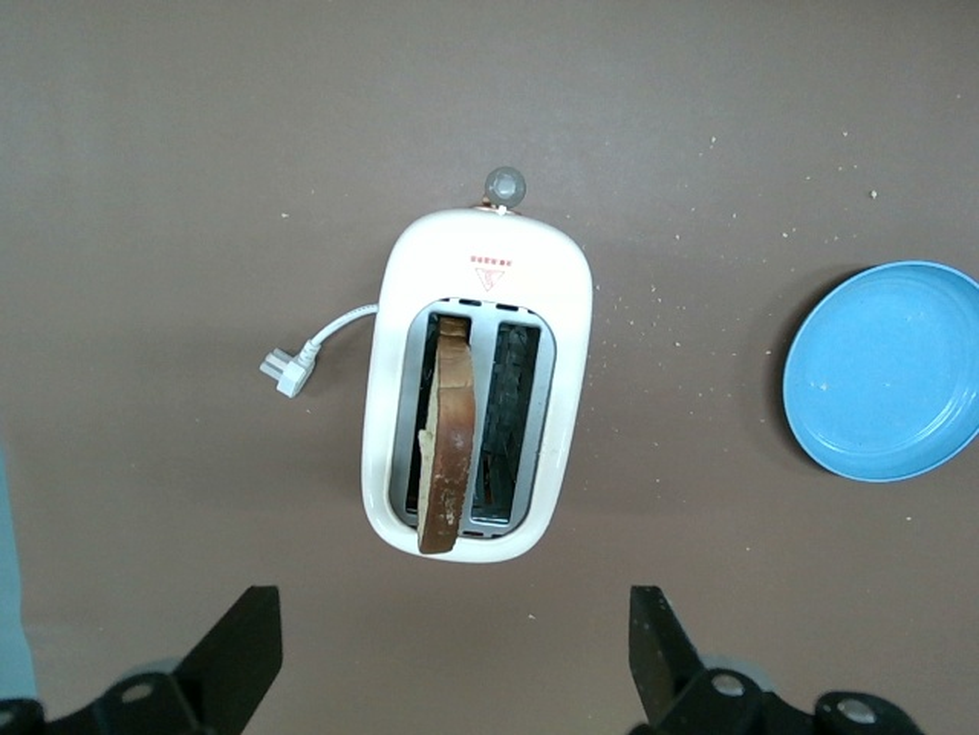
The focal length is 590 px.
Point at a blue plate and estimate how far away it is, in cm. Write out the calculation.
Location: (881, 368)
Edges: (881, 267), (881, 481)
Size in pixels = 481 − 267 = 214 px
Real size ≈ 19.4 cm
Distance = focal length × real size / size in pixels = 590 × 19.4 / 214 = 53.5 cm
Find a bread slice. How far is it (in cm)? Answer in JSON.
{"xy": [450, 424], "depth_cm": 28.6}
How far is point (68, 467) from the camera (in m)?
0.52
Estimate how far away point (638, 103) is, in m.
0.47
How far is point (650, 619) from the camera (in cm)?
12.9
